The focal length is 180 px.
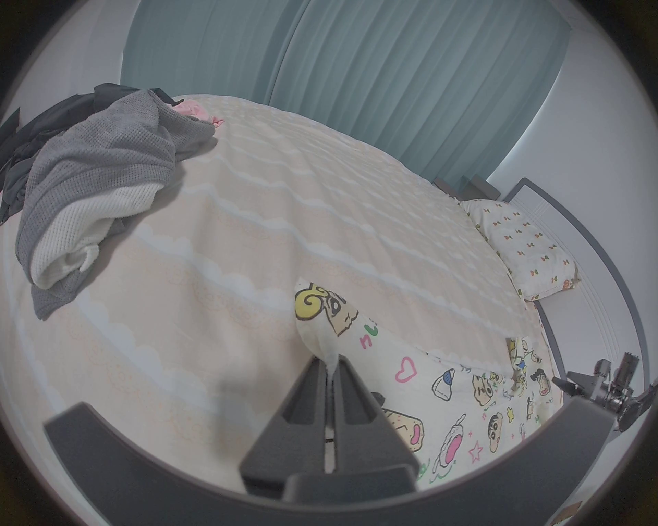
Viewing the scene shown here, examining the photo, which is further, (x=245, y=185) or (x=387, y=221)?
(x=387, y=221)

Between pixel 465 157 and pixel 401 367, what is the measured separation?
5.225 feet

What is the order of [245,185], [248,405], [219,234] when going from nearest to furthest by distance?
[248,405]
[219,234]
[245,185]

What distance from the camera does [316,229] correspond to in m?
0.194

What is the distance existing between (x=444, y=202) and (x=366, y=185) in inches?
21.08

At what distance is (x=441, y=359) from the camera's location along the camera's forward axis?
0.147 meters

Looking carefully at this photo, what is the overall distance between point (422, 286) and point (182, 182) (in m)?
0.319

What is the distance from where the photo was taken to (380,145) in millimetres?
1043

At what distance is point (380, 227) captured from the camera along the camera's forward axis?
25.9 cm

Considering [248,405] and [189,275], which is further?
[189,275]

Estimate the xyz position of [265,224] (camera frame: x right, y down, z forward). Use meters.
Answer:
(-0.061, -0.038, 0.169)

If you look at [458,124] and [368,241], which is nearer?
[368,241]

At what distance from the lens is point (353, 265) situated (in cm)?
18.2

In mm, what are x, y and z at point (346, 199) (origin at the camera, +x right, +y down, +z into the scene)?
(30, -101, 274)

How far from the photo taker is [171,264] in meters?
0.105

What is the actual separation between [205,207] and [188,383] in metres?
0.151

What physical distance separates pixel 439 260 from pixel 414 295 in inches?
5.30

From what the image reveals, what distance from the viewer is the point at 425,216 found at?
1.316 ft

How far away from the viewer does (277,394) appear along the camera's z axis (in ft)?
0.280

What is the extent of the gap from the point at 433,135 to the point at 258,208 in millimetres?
1367

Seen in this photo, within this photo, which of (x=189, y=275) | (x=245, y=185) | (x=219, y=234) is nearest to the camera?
(x=189, y=275)

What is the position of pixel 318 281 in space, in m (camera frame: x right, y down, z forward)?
(-0.007, 0.016, 0.151)

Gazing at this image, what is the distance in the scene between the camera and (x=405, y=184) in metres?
0.556
